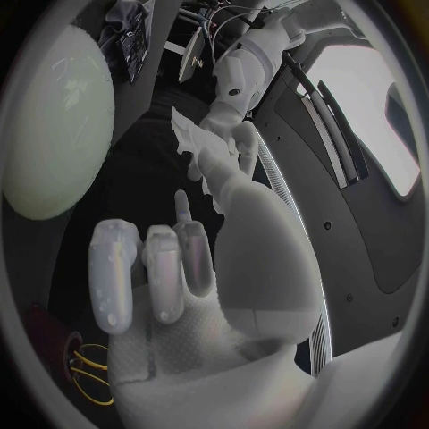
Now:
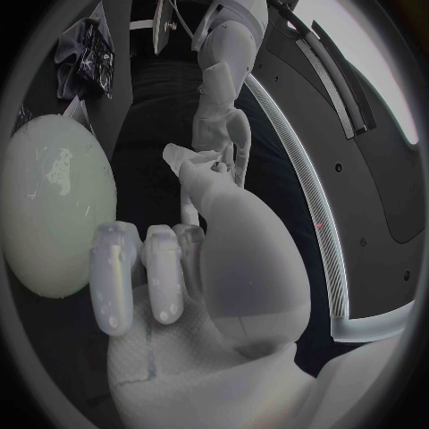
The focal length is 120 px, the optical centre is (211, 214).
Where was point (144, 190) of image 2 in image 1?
[135, 197]
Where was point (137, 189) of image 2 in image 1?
[128, 192]
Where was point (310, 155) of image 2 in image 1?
[301, 214]
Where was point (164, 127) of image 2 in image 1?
[170, 149]
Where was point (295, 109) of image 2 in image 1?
[292, 170]
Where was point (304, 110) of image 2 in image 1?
[300, 171]
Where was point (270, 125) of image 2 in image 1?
[267, 180]
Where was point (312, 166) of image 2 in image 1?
[302, 225]
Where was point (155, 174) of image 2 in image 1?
[149, 187]
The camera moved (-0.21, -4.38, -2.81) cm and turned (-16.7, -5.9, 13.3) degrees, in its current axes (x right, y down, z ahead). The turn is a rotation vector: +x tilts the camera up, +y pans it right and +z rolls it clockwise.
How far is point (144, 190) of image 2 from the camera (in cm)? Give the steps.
Match in image 1: (135, 197)
Lens distortion: too large to triangulate
Depth by eye ≈ 61.0 cm
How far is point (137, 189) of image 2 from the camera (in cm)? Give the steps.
Match in image 1: (128, 192)
Lens distortion: too large to triangulate
Depth by eye ≈ 60.0 cm
